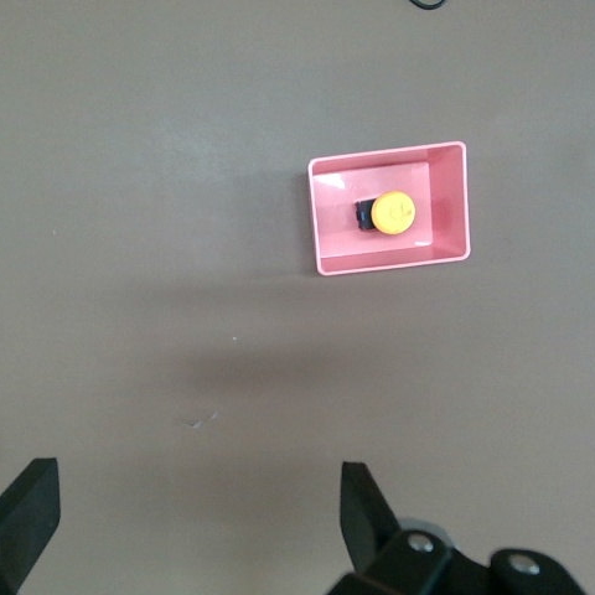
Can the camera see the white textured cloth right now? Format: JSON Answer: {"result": false}
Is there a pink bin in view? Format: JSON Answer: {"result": true}
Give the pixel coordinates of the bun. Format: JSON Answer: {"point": null}
